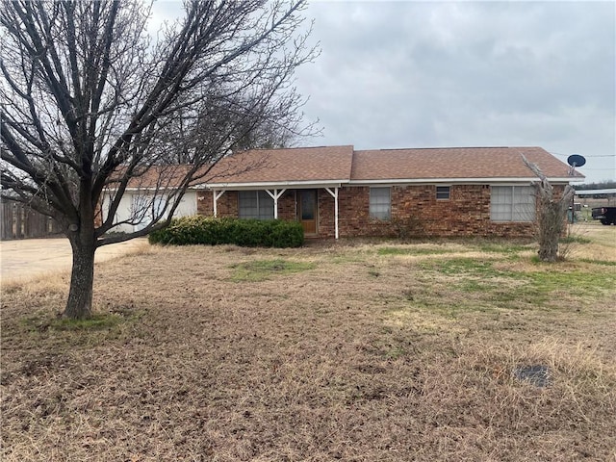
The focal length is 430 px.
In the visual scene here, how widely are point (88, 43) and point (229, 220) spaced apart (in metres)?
11.7

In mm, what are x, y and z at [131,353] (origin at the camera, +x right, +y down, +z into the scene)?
(-1798, 1249, 4414)

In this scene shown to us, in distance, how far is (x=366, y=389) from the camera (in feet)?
11.8

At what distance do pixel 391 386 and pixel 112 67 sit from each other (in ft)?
13.0

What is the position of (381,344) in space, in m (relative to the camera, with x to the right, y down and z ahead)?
(0.80, 1.23, 4.72)

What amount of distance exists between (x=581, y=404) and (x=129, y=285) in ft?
24.2

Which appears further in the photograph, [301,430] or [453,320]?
[453,320]

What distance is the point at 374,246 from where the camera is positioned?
14.9 m

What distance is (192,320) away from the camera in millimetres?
5660

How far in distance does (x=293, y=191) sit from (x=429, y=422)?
15.5 meters

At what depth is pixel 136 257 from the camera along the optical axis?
41.3ft

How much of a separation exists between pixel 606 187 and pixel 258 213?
1886 inches

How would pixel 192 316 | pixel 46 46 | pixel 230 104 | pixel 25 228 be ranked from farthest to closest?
pixel 25 228, pixel 192 316, pixel 230 104, pixel 46 46

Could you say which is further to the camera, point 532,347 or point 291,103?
point 291,103

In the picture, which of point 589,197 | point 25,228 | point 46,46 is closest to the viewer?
point 46,46

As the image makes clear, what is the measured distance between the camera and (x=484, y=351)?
14.2ft

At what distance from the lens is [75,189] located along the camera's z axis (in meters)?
5.65

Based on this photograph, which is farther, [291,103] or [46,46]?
[291,103]

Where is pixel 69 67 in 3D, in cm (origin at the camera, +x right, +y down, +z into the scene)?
(-246, -168, 448)

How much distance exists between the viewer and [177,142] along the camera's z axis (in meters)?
4.71

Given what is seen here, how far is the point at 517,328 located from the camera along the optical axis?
209 inches

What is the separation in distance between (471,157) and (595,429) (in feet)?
58.6

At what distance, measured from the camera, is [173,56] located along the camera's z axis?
179 inches
